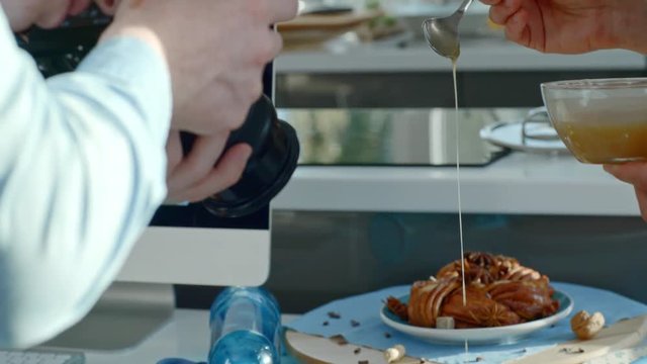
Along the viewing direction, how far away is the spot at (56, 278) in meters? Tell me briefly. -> The depth is 1.33m.
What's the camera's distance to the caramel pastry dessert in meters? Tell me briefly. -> I'd estimate 2.04m.
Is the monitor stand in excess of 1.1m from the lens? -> Yes
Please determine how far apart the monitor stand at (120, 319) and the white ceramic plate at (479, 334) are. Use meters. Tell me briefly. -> 0.47m
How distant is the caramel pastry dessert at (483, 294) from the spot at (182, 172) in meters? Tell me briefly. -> 0.56m or so.
